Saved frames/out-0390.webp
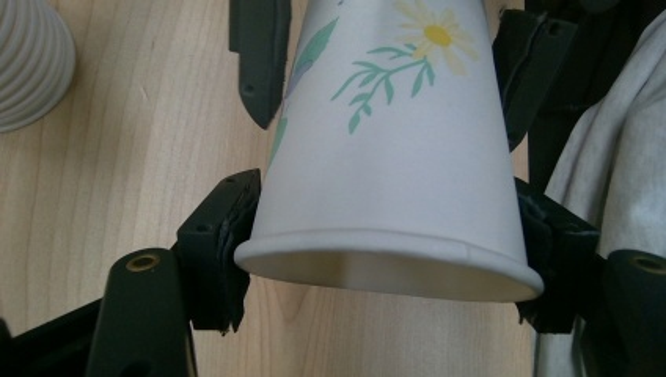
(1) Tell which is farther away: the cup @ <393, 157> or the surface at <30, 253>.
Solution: The surface at <30, 253> is the farther one.
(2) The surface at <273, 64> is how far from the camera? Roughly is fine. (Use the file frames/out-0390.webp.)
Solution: About 97 mm.
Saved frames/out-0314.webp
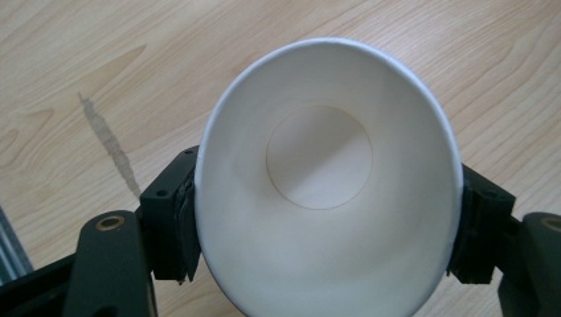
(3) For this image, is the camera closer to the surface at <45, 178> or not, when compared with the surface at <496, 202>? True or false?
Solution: false
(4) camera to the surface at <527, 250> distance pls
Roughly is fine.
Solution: Estimated at 58 mm.
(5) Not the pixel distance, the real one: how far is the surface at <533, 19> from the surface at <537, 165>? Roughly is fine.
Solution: Roughly 95 mm in a straight line.
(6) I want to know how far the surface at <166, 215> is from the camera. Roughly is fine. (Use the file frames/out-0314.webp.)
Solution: 68 mm, roughly.
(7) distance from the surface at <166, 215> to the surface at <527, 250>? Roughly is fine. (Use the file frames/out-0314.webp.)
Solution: approx 78 mm
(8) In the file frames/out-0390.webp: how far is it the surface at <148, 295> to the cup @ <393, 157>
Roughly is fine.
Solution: It comes to 50 mm.
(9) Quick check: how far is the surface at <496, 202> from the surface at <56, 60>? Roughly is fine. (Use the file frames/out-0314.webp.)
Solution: Best guess: 245 mm.
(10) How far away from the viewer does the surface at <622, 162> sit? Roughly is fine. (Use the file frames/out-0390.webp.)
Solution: 160 mm from the camera.
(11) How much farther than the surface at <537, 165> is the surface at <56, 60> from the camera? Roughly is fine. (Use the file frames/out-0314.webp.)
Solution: Looks like 25 mm.
